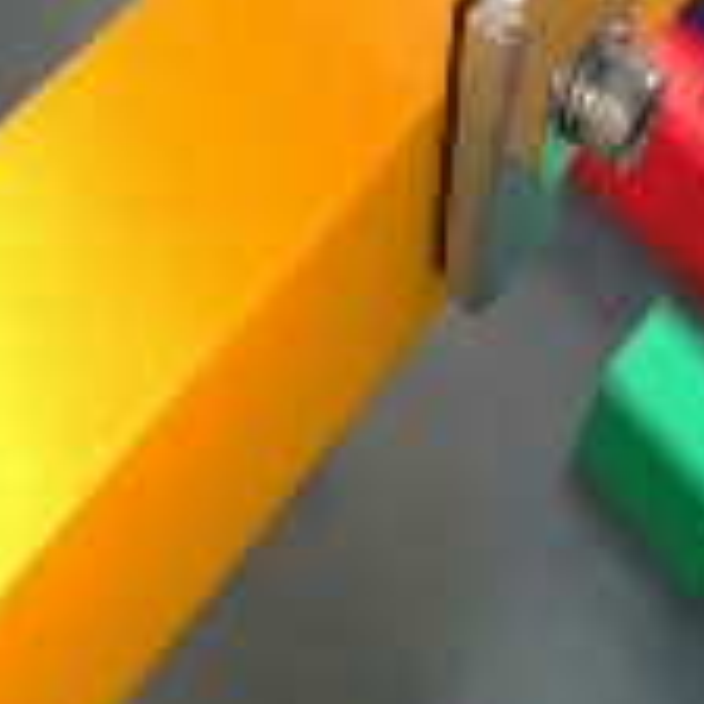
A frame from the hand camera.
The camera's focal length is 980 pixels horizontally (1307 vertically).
Taking depth into account, the spot at pixel 110,568 and the spot at pixel 135,612 are 0.012m apart.
Of the spot at pixel 198,462 and the spot at pixel 449,399, the one farther from the camera is the spot at pixel 449,399.
The z-distance from the camera to the spot at pixel 28,524 is 0.097m.
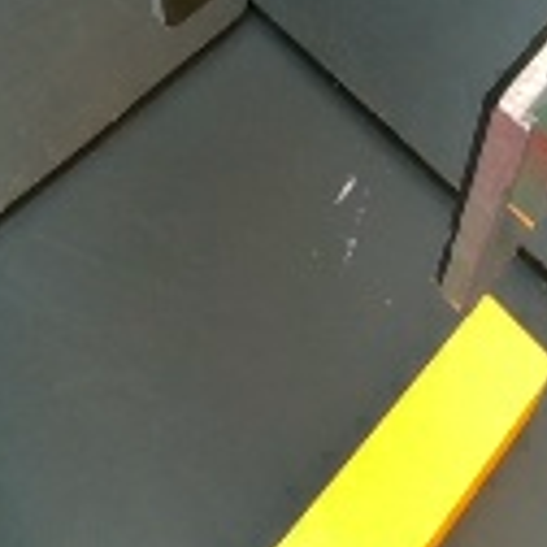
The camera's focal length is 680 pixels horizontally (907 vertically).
Taking depth into account, the spot at pixel 245,340 and the spot at pixel 462,544 are 0.121m apart.
Of the spot at pixel 497,232 and the spot at pixel 193,362, the one farther from the camera is the spot at pixel 193,362.
The z-distance from the camera to the spot at pixel 384,323 is 0.340m.
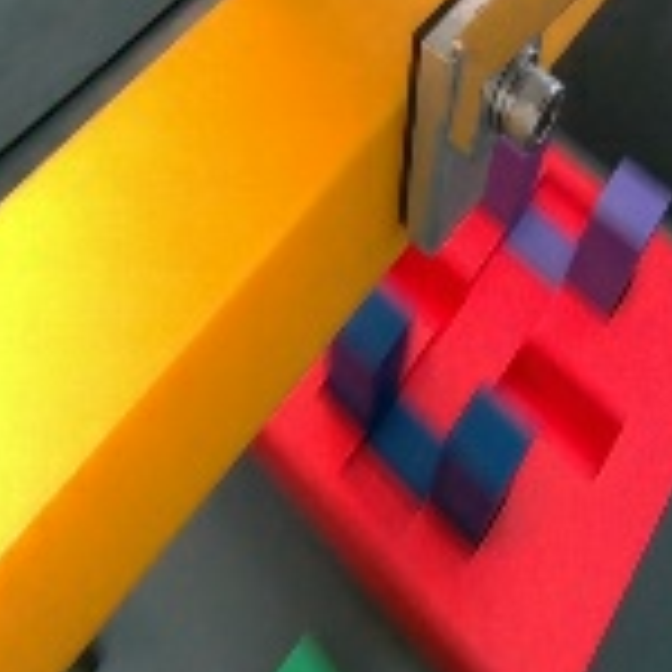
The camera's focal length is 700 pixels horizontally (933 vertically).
Taking depth into account, the spot at pixel 512,602 and the spot at pixel 499,311 are 0.130m apart.
Of the spot at pixel 499,311 and the spot at pixel 212,418, the one farther from the camera is the spot at pixel 499,311.
The z-distance from the camera to the spot at pixel 427,109 is 0.120m.
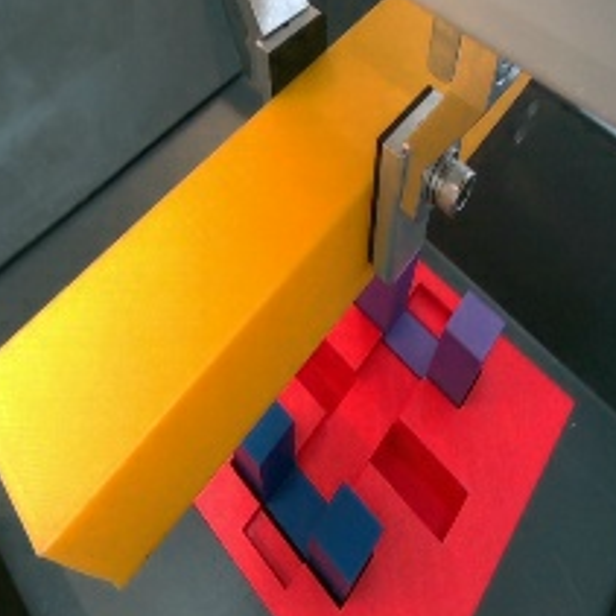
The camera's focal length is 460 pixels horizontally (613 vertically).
Taking depth into account, the spot at pixel 103,10 and the spot at pixel 287,293 are 0.476m apart.
Of the spot at pixel 378,42 and the spot at pixel 599,211, the one farther from the camera is the spot at pixel 599,211.
The z-distance from the camera to the spot at pixel 474,524 is 0.304m.
